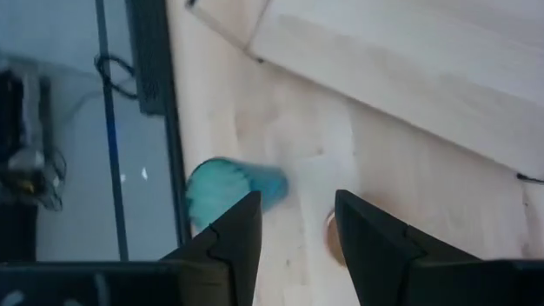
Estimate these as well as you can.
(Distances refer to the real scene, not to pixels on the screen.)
- distance the spot at <453, 150> to the spot at <110, 159>: 1746 mm
- the spot at <281, 199> → the spot at <262, 182> length: 103 mm
- the spot at <371, 231> or the spot at <453, 150> nearer camera: the spot at <371, 231>
- shallower of the spot at <129, 88> and the spot at <268, 124>: the spot at <268, 124>
- the spot at <268, 124> / the spot at <371, 231> distance: 385 mm
- distance from camera to the spot at <110, 159>: 1647 mm
